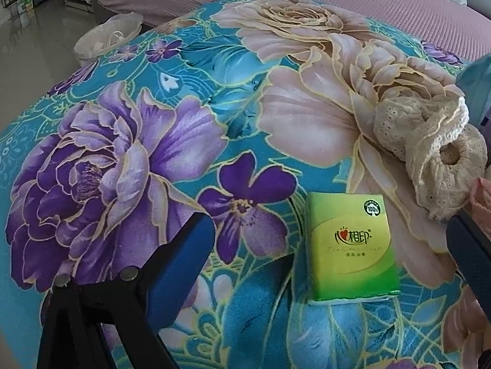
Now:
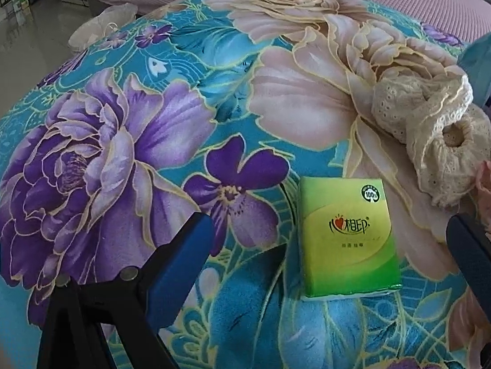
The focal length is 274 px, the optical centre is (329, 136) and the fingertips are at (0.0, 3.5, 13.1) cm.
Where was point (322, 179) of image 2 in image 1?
[328, 194]
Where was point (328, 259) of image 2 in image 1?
[333, 267]
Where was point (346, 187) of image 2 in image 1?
[350, 202]
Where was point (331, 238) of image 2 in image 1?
[336, 248]
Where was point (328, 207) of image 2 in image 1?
[334, 220]
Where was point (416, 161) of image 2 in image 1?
[414, 178]
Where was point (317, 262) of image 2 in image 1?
[323, 270]
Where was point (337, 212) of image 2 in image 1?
[342, 225]
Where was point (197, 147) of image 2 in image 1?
[210, 162]
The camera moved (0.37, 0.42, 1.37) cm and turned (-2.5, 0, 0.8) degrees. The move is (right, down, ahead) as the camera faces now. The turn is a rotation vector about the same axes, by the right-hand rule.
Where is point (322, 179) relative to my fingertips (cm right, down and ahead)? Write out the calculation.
Same point in image 1: (328, 194)
Lens distortion: small
Without the rotation = (328, 194) rotated by (2.5, 0, -0.8) degrees = (329, 182)
Parallax in x = 329 - 322 = 7 px, too small to triangulate
Estimated depth ≈ 14.2 cm
Right of the camera = (x - centre x) · depth / focal length = (322 - 329) · 14.2 / 274 = -0.4 cm
Down from the camera = (y - centre y) · depth / focal length = (179 - 136) · 14.2 / 274 = 2.2 cm
From the fingertips = (right, down, depth) - fingertips = (-0.4, 2.2, 14.2) - (0.0, 3.5, 13.1) = (-0.4, -1.3, 1.1) cm
Between the fingers? maybe
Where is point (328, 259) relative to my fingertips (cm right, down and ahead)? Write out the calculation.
Same point in image 1: (333, 267)
Lens distortion: too large to triangulate
Estimated depth ≈ 11.4 cm
Right of the camera ≈ -0.1 cm
Down from the camera ≈ 5.5 cm
From the fingertips = (right, down, depth) - fingertips = (-0.1, 5.5, 11.4) - (0.0, 3.5, 13.1) = (-0.1, 2.0, -1.7) cm
Between the fingers? maybe
